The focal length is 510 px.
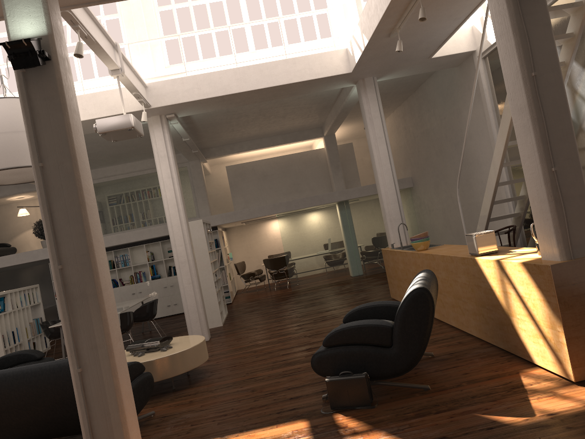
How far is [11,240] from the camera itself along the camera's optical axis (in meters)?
20.7

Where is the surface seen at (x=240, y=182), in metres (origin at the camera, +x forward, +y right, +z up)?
(18.01, -1.84, 1.33)

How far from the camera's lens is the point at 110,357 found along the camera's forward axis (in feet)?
15.2

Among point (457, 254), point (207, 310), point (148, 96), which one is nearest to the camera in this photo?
point (457, 254)

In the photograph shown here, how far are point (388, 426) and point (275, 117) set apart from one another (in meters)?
11.3

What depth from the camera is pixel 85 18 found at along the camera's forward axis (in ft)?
22.1

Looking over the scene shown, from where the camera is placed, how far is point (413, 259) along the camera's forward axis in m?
9.33

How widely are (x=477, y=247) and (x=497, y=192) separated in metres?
5.14

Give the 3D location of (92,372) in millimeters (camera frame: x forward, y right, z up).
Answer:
(4609, -1816, -1390)

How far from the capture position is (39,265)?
20768 millimetres

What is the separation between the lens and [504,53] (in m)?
5.23

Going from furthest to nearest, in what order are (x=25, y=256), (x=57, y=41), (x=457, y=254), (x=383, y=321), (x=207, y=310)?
(x=25, y=256)
(x=207, y=310)
(x=457, y=254)
(x=383, y=321)
(x=57, y=41)

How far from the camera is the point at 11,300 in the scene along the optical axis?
12424 mm

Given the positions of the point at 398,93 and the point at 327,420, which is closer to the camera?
the point at 327,420

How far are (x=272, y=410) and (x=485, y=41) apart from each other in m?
8.45

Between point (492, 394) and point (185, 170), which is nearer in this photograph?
point (492, 394)

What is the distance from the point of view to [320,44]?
1167 cm

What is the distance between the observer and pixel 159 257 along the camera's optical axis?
56.0 feet

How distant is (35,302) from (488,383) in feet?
39.9

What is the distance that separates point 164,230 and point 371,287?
690 centimetres

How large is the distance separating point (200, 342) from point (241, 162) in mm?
14319

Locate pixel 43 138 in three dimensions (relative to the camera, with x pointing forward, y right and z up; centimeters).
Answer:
(465, -229, 74)

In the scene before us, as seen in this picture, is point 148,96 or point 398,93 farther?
point 398,93
